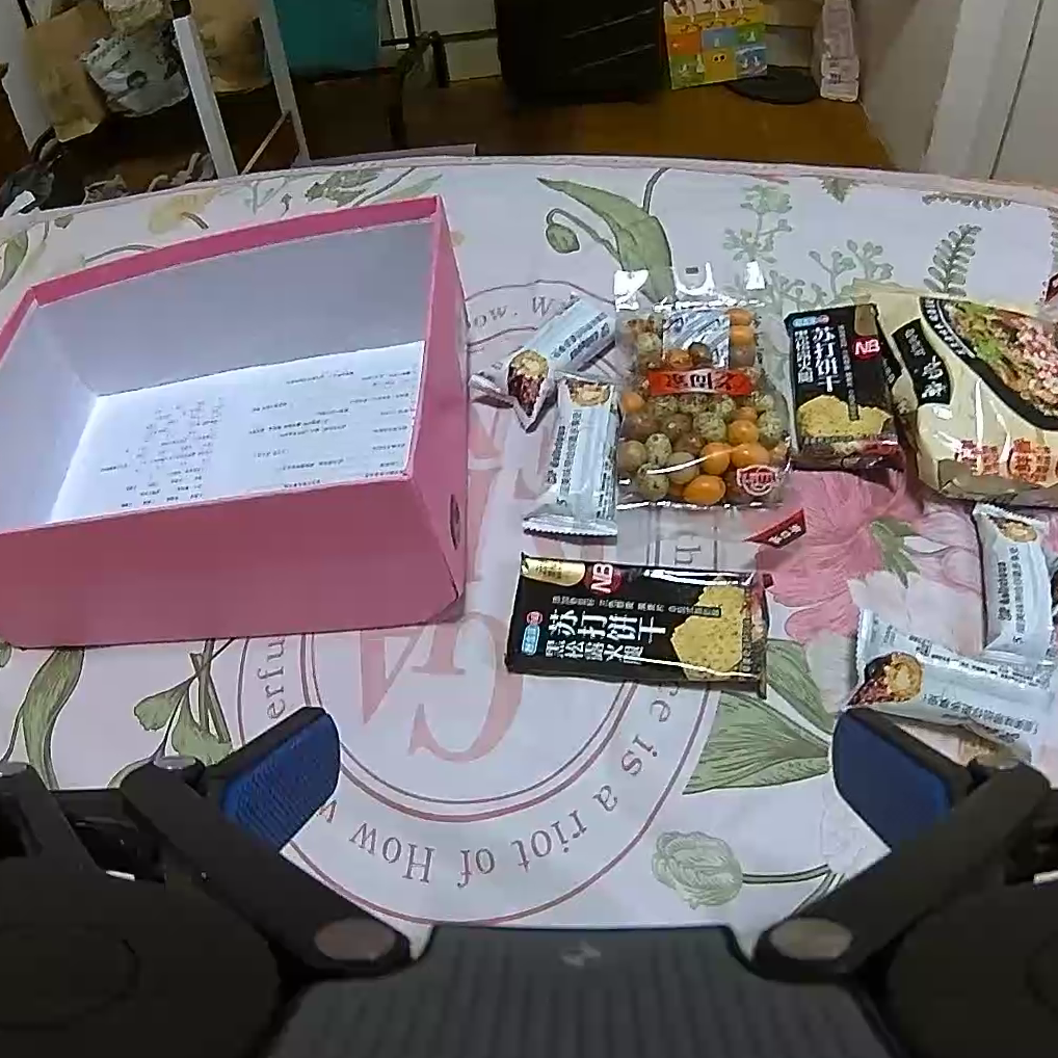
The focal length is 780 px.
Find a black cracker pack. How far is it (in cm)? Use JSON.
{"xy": [638, 628], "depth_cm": 35.0}
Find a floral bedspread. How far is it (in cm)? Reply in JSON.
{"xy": [465, 828], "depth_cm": 31.6}
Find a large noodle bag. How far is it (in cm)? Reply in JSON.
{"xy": [1000, 402], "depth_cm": 37.9}
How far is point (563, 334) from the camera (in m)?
0.450
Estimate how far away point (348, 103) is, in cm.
143.0
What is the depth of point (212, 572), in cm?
32.1
